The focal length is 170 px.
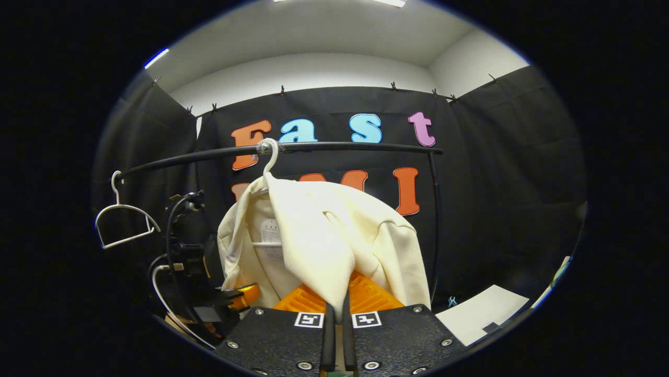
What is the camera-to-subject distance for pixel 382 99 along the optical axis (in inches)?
39.67

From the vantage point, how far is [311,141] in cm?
94.4

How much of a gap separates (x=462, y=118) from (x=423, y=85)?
2.008 ft

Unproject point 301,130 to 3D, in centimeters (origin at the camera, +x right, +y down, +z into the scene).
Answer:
(-21.2, -43.0, 94.7)

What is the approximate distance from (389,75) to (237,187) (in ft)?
5.510

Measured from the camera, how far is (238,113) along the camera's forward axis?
967 mm

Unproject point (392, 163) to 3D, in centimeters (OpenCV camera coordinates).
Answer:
(33.6, -19.6, 94.4)

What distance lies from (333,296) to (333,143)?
0.287 metres

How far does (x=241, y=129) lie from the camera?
95.6 cm

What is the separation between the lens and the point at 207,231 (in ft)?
2.994

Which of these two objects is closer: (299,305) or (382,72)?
(299,305)

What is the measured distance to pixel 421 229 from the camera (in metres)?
0.921

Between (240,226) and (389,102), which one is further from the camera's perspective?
(389,102)

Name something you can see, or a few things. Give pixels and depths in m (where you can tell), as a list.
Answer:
- rail [339, 146]: 0.316 m
- hanger hook [275, 152]
- white sheet [481, 314]
- empty white hanger [123, 219]

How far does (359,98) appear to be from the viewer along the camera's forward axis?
0.998 metres

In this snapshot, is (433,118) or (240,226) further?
(433,118)

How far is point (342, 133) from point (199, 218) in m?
1.187

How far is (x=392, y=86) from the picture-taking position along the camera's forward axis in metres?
1.059
